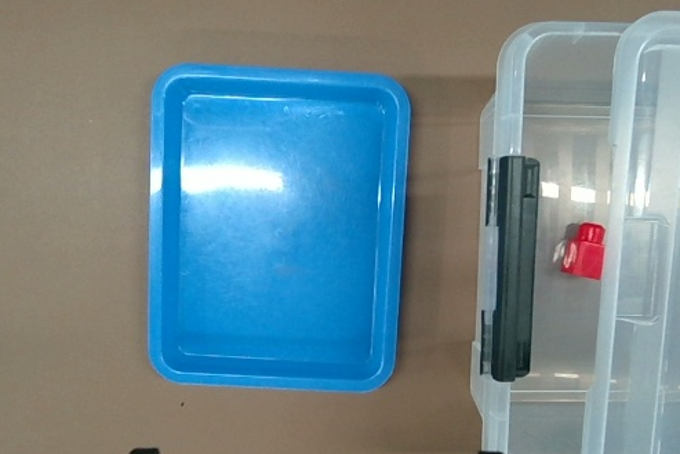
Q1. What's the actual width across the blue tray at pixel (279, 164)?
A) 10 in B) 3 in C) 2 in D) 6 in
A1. A)

